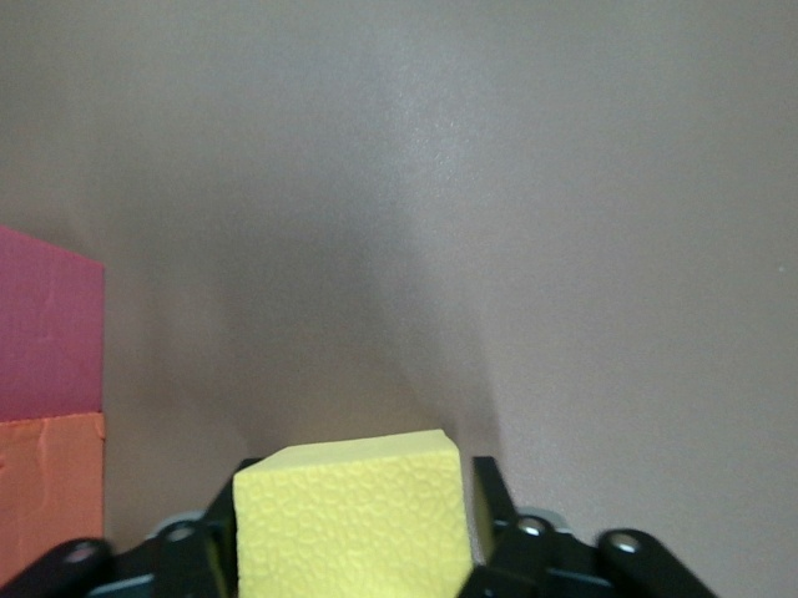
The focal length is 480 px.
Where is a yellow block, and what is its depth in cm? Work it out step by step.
Pixel: (353, 520)
Edge pixels: (237, 524), (465, 512)
Size in the image = sqrt((465 - 237)**2 + (524 - 512)**2) = 228 px
Real size ~ 5.7 cm
Depth = focal length * real size / size in the image = 480 * 5.7 / 228 = 12.0 cm
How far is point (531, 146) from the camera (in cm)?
20.3
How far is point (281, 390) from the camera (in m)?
0.185
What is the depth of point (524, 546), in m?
0.104
